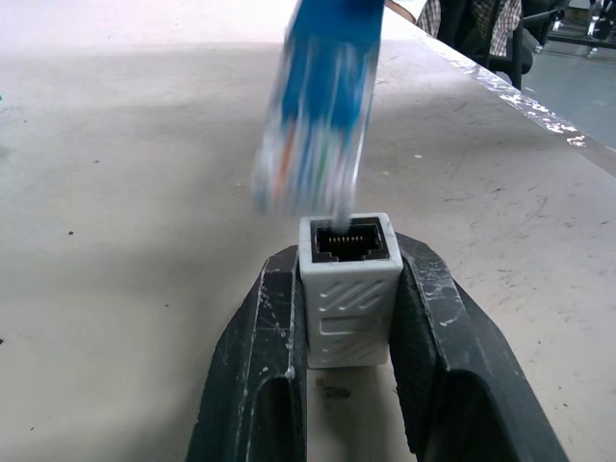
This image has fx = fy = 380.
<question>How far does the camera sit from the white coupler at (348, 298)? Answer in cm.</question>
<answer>7.8 centimeters</answer>
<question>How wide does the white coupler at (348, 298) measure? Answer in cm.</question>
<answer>1.9 centimeters</answer>
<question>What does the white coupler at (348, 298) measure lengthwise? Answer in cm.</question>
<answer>3.3 centimeters</answer>
